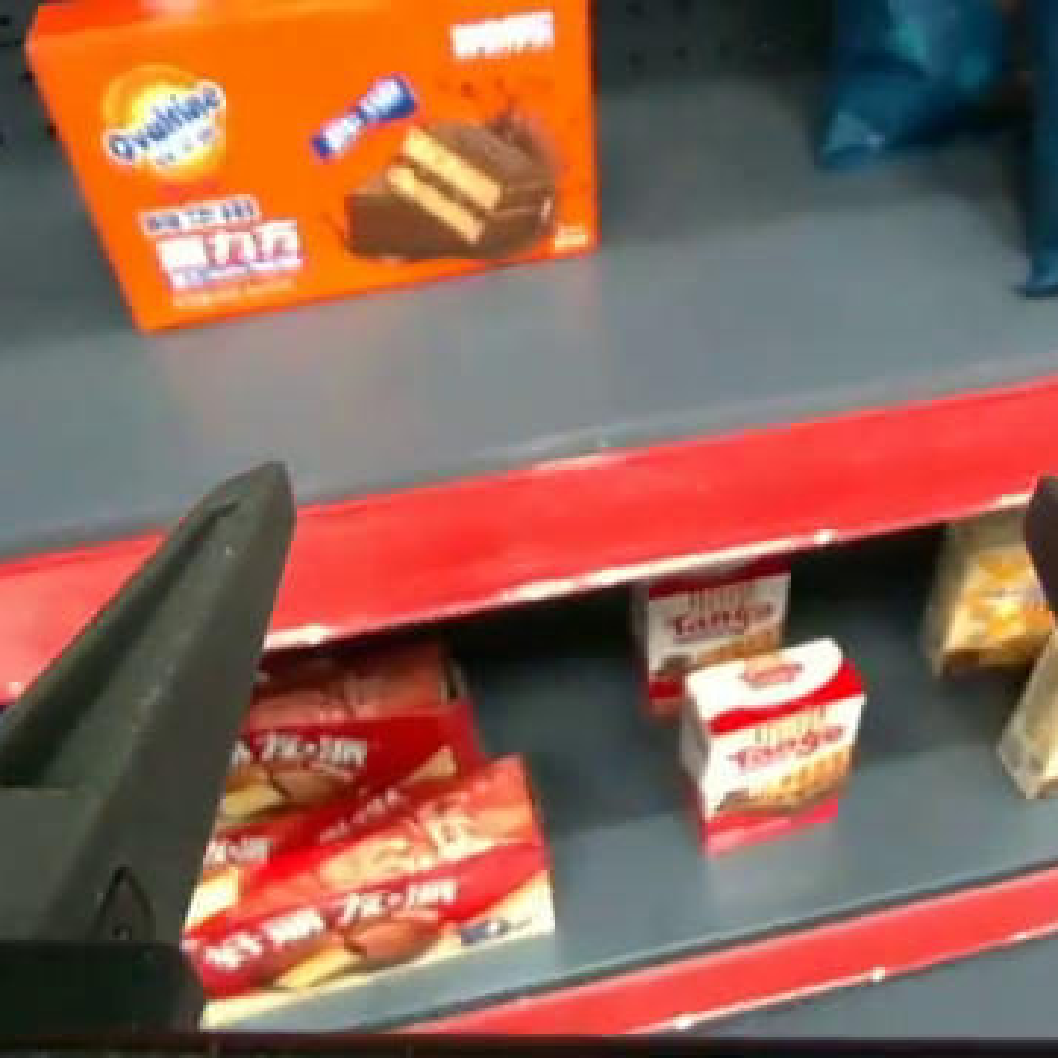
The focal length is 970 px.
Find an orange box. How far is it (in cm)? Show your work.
Pixel: (330, 148)
Edge pixels: (72, 166), (592, 151)
Size in the image = √((592 - 72)² + (166 - 151)²) = 520 px
True size ≈ 17.6 cm
Depth = focal length × true size / size in the image = 970 × 17.6 / 520 = 32.8 cm
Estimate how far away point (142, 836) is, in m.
0.081
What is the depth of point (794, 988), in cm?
63.9
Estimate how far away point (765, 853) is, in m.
0.637
